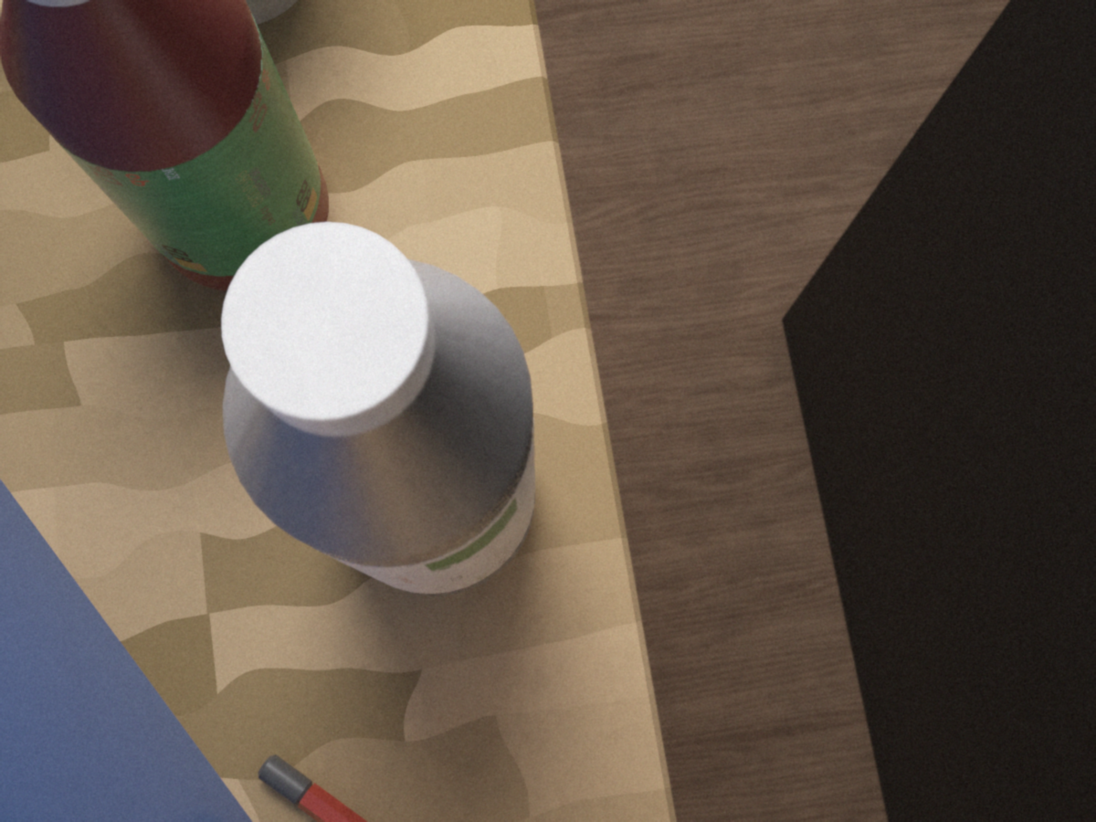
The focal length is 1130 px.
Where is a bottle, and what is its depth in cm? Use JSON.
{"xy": [354, 372], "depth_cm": 16.4}
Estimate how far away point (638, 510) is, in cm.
123.8
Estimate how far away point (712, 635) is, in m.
1.210
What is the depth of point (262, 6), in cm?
37.2
